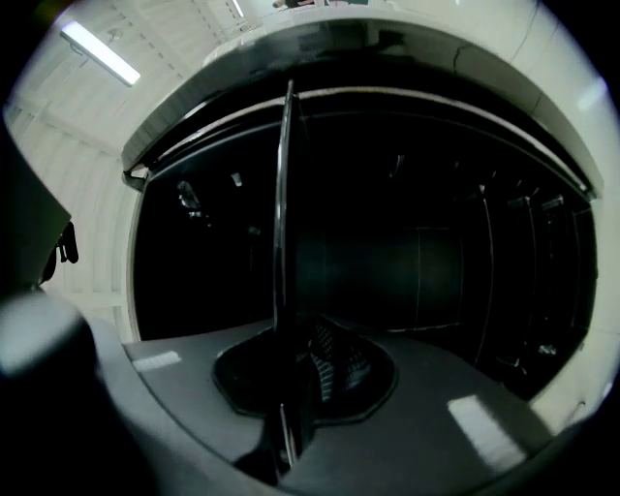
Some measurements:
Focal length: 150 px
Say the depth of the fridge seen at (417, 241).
34.6 cm from the camera.
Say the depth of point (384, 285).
35.3 cm from the camera.
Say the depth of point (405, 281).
34.3 cm from the camera.
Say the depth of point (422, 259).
33.9 cm from the camera.
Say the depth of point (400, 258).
35.1 cm from the camera.
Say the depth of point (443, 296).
31.3 cm from the camera.
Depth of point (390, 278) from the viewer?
About 35.2 cm.
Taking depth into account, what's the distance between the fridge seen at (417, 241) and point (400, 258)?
Roughly 6.7 cm.
